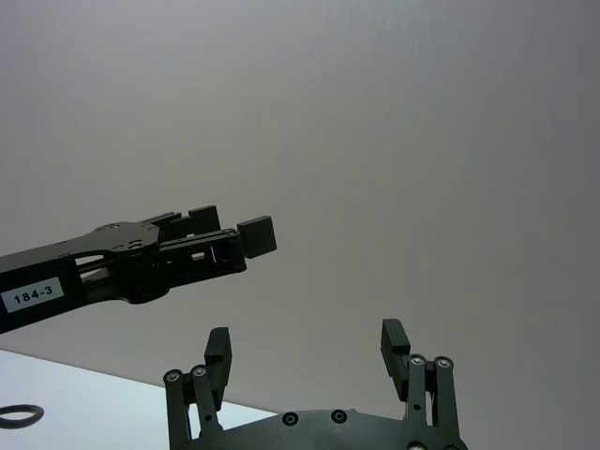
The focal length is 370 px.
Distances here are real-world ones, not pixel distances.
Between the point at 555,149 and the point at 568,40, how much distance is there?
93 mm

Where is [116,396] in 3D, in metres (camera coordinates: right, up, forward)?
(-0.244, -0.231, 0.495)

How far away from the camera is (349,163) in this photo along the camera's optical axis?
0.41 meters

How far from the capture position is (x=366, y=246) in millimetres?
409

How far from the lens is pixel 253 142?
17.56 inches

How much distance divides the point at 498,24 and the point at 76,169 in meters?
0.58

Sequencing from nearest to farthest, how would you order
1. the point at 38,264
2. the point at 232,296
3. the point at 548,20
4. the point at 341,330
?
the point at 38,264, the point at 548,20, the point at 341,330, the point at 232,296

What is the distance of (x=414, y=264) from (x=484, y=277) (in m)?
0.07

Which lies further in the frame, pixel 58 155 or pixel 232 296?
pixel 58 155

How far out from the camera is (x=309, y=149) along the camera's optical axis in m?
0.42

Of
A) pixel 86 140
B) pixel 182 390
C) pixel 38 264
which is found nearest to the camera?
pixel 182 390

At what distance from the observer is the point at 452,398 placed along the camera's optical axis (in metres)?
0.12

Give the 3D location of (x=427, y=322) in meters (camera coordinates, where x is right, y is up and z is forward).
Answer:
(0.139, -0.104, 0.393)

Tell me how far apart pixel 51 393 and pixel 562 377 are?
0.61m

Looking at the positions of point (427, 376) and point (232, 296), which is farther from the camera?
point (232, 296)

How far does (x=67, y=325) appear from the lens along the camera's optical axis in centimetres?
60.7

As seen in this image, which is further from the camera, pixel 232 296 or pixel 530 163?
pixel 232 296

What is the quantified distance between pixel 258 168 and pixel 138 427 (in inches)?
13.44

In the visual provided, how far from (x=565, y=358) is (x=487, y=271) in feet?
0.35

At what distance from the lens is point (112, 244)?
6.77 inches

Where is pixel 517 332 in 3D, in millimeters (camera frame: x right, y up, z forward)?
(217, -106, 361)

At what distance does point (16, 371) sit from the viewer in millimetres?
552

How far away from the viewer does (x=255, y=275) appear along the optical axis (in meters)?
0.47
